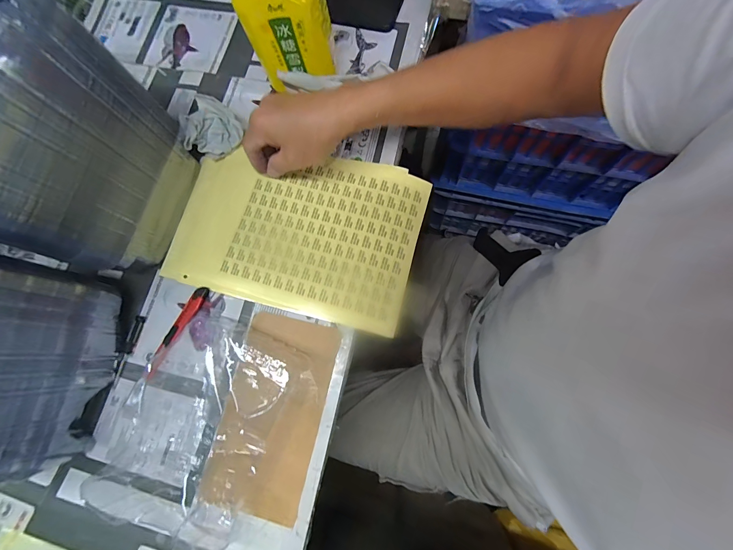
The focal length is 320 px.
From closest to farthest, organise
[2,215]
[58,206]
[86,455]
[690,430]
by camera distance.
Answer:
[690,430], [2,215], [58,206], [86,455]

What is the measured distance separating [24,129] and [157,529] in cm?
39.1

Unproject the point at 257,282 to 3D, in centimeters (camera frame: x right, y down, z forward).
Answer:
(-13.7, 0.9, 39.9)

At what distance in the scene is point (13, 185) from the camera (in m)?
0.25

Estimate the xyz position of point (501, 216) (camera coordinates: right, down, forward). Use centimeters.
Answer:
(37.7, -16.3, 88.6)

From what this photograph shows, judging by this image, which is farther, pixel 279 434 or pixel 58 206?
pixel 279 434

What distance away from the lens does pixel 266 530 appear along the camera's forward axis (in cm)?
33.3

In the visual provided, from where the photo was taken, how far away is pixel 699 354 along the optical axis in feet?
0.51

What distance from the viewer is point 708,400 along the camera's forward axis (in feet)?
0.50

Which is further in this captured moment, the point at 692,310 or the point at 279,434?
the point at 279,434

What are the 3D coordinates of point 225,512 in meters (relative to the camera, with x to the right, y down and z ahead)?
(-0.147, 0.248, 0.333)

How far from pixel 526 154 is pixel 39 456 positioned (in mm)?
814

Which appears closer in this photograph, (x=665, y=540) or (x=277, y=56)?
(x=665, y=540)

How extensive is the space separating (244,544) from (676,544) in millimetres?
359

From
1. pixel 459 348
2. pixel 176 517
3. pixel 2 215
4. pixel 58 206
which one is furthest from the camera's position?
pixel 459 348

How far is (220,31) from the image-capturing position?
0.51 meters

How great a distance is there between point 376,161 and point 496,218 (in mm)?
589

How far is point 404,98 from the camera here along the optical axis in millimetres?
324

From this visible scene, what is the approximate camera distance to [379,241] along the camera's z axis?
39.8cm

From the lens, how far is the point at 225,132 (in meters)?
0.43

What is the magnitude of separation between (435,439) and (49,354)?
481 millimetres

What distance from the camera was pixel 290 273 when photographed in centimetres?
39.8

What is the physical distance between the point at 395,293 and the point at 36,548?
1.558ft
